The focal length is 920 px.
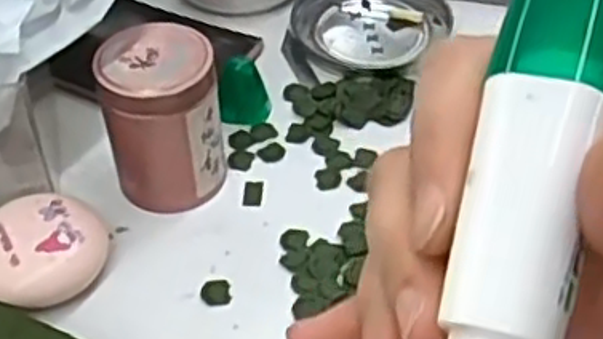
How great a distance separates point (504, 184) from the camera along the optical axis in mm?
163

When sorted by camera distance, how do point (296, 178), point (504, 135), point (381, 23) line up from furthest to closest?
point (381, 23)
point (296, 178)
point (504, 135)

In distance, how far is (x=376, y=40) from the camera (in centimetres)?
46.1

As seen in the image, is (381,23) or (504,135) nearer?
(504,135)

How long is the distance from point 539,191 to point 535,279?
1.6cm

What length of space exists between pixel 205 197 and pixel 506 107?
232 mm

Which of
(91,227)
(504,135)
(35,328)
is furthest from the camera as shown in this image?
(91,227)

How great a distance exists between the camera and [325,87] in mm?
431

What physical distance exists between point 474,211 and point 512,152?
13mm

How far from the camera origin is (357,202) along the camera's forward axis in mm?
381

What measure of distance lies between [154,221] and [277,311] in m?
0.068

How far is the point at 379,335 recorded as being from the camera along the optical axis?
0.181 meters

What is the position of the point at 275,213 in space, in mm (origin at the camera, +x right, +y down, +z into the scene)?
(-10, 18, 378)

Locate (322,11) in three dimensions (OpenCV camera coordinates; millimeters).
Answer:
(11, -81, 471)

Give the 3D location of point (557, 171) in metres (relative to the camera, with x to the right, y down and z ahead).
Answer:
(0.046, 0.000, 0.162)

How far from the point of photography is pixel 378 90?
0.423 meters

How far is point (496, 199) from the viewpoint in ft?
0.535

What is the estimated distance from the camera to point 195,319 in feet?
1.127

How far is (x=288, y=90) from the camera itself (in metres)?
0.433

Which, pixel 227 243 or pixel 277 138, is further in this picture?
pixel 277 138

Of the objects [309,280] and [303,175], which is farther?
[303,175]

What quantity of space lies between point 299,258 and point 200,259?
1.53 inches

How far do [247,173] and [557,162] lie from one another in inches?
9.60
